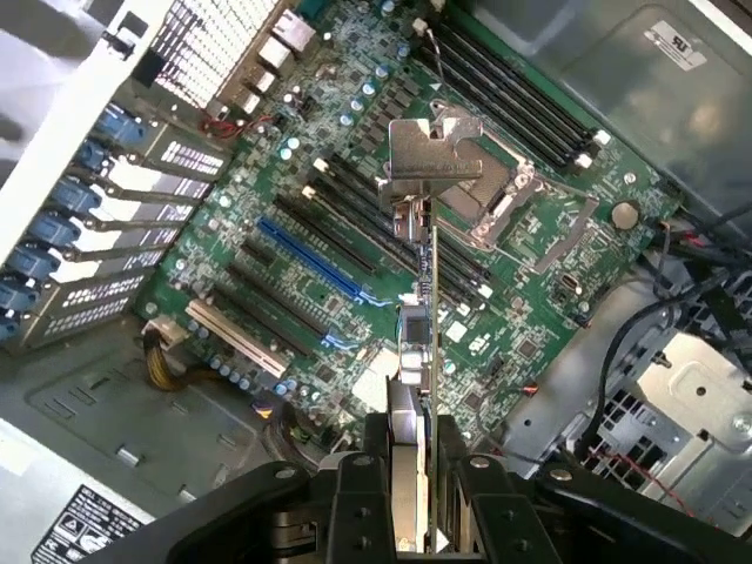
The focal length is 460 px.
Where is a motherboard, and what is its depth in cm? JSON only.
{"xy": [286, 281], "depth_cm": 34.8}
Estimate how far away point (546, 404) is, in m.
0.375
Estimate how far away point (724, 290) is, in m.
0.318
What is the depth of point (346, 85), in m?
0.329
